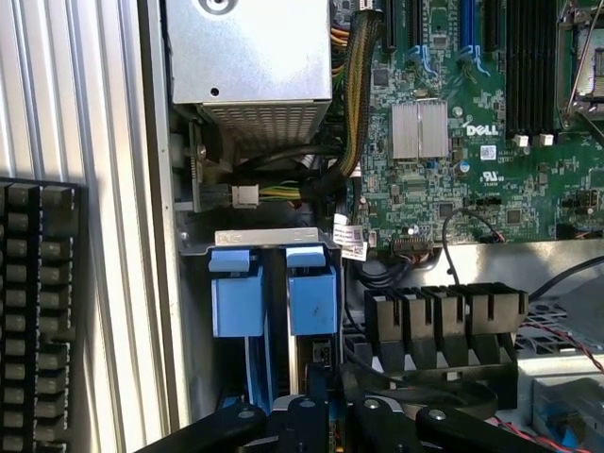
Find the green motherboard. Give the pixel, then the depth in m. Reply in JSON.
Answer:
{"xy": [472, 141], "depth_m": 0.292}

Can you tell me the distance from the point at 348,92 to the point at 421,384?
177 millimetres

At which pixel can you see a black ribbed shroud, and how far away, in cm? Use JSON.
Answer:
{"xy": [444, 321], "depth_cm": 22.9}

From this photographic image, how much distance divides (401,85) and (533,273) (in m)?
0.20

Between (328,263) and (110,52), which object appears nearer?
(328,263)

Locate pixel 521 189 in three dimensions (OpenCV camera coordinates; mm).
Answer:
(178, -34, 298)

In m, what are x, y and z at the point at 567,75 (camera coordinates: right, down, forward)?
(0.210, -0.122, 0.290)

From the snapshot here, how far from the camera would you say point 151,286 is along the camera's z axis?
1.035 ft

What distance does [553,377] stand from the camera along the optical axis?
22.8 centimetres

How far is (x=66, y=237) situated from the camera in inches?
11.04

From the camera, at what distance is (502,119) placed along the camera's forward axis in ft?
0.96

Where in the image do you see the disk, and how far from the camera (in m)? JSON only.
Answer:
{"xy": [310, 292], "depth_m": 0.160}

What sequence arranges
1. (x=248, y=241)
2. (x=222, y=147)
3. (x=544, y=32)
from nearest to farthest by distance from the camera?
(x=248, y=241), (x=222, y=147), (x=544, y=32)

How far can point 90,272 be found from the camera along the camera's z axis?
1.009ft

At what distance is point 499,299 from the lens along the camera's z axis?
229 millimetres

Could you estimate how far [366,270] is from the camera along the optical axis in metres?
0.30

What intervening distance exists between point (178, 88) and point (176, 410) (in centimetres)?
12.6

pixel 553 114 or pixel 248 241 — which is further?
pixel 553 114

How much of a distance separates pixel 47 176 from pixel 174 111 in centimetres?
22.1

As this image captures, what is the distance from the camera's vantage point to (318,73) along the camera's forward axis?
0.469 feet

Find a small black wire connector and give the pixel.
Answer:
[322,353]
